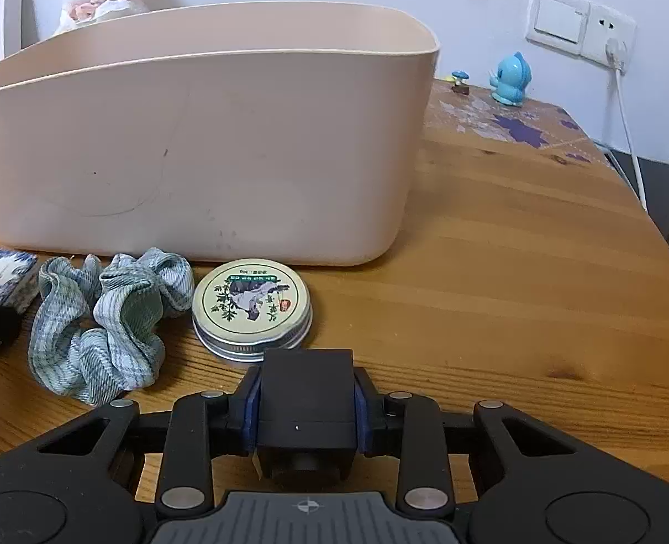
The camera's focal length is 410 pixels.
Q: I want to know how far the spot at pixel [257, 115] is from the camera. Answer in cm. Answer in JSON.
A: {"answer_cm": 15.1}
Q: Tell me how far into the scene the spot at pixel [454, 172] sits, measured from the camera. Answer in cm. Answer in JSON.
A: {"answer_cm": 32.5}
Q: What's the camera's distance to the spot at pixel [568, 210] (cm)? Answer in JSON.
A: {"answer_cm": 30.0}
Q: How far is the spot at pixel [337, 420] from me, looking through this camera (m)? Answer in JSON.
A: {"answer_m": 0.113}
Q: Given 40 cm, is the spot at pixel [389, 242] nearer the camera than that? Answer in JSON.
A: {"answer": true}
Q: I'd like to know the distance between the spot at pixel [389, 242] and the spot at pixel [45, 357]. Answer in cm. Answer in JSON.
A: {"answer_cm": 18.2}
